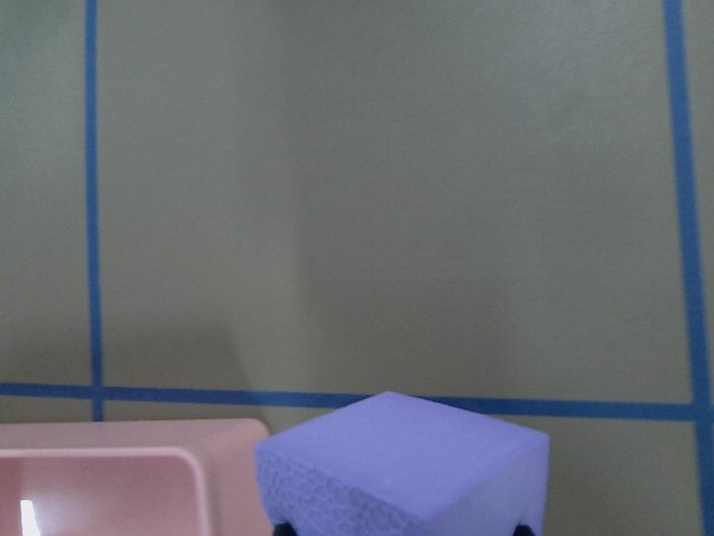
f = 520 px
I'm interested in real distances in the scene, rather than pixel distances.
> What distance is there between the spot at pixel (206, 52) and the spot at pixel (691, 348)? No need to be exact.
roughly 365 mm
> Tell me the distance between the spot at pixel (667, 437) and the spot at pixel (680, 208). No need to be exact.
roughly 129 mm
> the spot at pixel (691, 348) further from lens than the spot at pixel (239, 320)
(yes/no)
no
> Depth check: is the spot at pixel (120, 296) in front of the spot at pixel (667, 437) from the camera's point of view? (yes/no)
no
